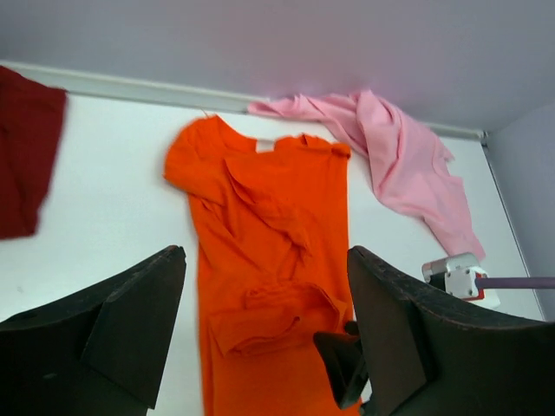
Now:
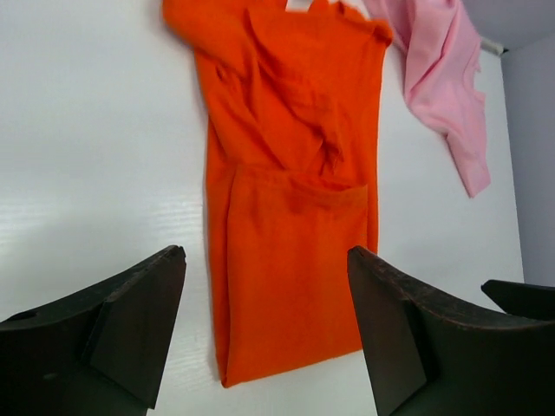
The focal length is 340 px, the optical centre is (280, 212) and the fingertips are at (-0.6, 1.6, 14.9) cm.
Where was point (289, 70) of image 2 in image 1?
[259, 194]
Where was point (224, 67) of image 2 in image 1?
[207, 201]
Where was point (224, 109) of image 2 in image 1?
[208, 231]
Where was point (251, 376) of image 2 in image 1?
out of view
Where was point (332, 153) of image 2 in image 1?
[302, 251]
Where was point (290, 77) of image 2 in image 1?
[261, 199]
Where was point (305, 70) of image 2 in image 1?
[274, 191]
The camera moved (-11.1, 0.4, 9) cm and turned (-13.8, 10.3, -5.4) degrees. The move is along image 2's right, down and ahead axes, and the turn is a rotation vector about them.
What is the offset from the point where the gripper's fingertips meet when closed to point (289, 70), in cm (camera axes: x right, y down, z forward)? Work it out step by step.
Match in image 1: (259, 194)
Lens distortion: small
With the camera's turn undone = (259, 194) rotated by (13.8, -10.3, 5.4) degrees = (200, 102)
Disparity in x = 200 − 289 = -89 px
Pixels from centre = 200 − 280 = -80 px
Depth = (focal length × move right − pixels from centre × move ahead) ÷ disparity = (340 × (-11.1) − (-80) × 9) ÷ (-89) = (-3774 − (-720)) ÷ (-89) = -3054 ÷ (-89) = 34.3 cm
Right of the camera = (x − centre x) × depth ÷ focal length = (289 − 280) × 34.3 ÷ 340 = 0.9 cm
Down from the camera = (y − centre y) × depth ÷ focal length = (70 − 212) × 34.3 ÷ 340 = -14.3 cm
From the fingertips = (right, down, depth) − fingertips = (0.9, -14.3, 34.3) − (-0.6, 1.6, 14.9) = (1.5, -15.9, 19.4) cm
Is that point where the fingertips would close? no
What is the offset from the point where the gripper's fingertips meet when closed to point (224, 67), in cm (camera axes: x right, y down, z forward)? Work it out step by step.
Match in image 1: (207, 201)
Lens distortion: small
With the camera's turn undone = (207, 201) rotated by (13.8, -10.3, 5.4) degrees = (141, 103)
Disparity in x = 141 − 224 = -83 px
Pixels from centre = 141 − 280 = -139 px
Depth = (focal length × move right − pixels from centre × move ahead) ÷ disparity = (340 × (-11.1) − (-139) × 9) ÷ (-83) = (-3774 − (-1251)) ÷ (-83) = -2523 ÷ (-83) = 30.4 cm
Right of the camera = (x − centre x) × depth ÷ focal length = (224 − 280) × 30.4 ÷ 340 = -5.0 cm
Down from the camera = (y − centre y) × depth ÷ focal length = (67 − 212) × 30.4 ÷ 340 = -13.0 cm
From the fingertips = (right, down, depth) − fingertips = (-5.0, -13.0, 30.4) − (-0.6, 1.6, 14.9) = (-4.4, -14.6, 15.5) cm
Is that point where the fingertips would close? no
